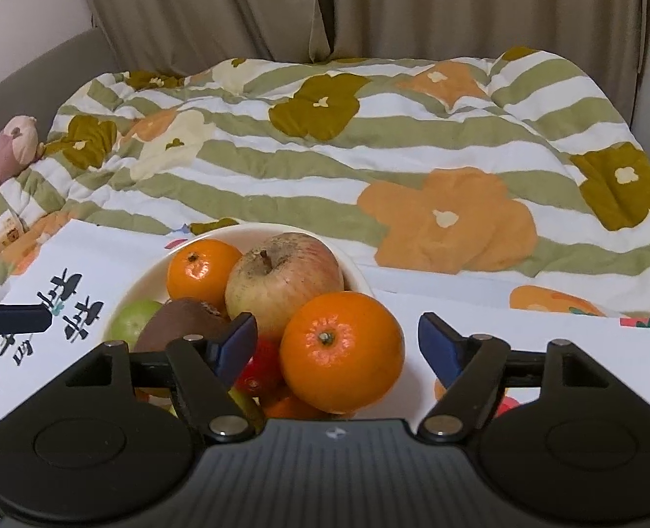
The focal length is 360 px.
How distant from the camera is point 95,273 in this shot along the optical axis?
1.081 feet

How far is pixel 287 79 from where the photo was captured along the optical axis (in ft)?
3.106

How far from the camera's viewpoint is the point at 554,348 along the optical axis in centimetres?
8.2

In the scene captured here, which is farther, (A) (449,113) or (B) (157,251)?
(A) (449,113)

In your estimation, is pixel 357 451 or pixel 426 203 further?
pixel 426 203

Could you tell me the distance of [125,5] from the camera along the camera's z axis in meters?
1.088

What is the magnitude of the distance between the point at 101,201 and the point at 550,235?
977mm

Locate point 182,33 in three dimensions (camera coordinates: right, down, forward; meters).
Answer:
(-0.599, -0.937, 1.200)

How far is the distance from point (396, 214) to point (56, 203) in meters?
0.919

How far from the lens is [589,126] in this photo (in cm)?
58.6

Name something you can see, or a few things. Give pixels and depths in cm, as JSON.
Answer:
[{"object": "mottled red-yellow apple", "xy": [283, 286], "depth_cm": 19.1}]

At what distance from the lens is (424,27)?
3.087ft

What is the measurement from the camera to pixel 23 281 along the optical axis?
0.345 m

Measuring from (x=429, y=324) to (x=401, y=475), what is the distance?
0.255 feet

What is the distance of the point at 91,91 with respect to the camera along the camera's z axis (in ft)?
3.424

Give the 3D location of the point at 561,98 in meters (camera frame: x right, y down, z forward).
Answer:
(0.536, -0.363, 0.633)

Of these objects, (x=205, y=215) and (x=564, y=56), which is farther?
(x=564, y=56)

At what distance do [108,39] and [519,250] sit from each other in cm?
179.8
